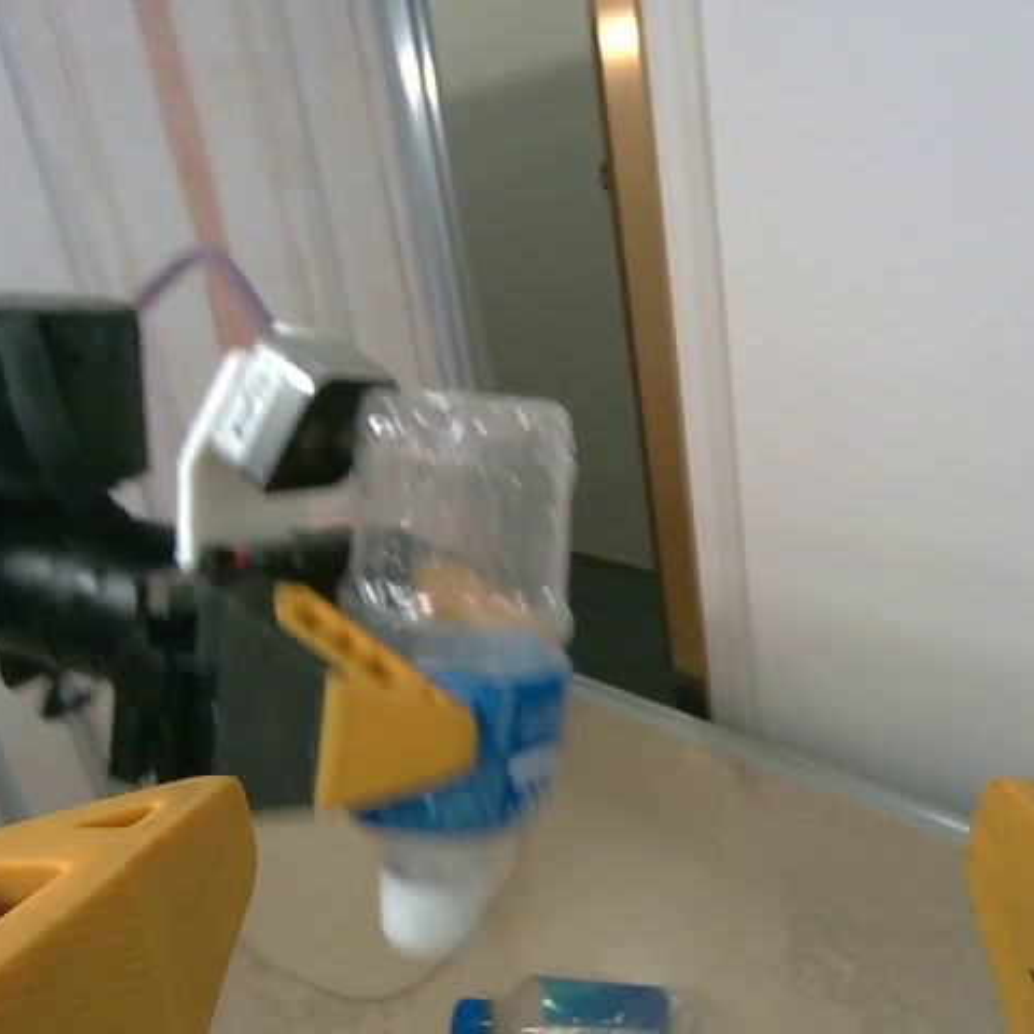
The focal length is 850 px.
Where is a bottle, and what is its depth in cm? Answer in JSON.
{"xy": [457, 580], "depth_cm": 23.3}
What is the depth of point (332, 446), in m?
0.257
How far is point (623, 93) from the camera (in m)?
0.810
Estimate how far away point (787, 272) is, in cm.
75.6
